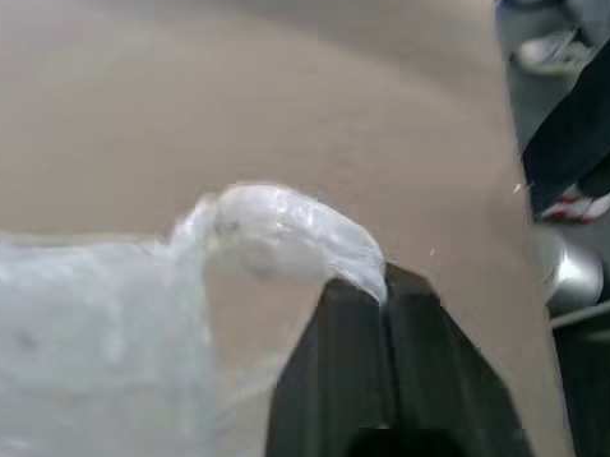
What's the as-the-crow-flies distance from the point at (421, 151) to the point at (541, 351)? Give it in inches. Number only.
3.5
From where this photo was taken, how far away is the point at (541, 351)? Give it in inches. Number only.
6.6
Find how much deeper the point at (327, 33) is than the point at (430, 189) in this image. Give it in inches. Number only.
1.3
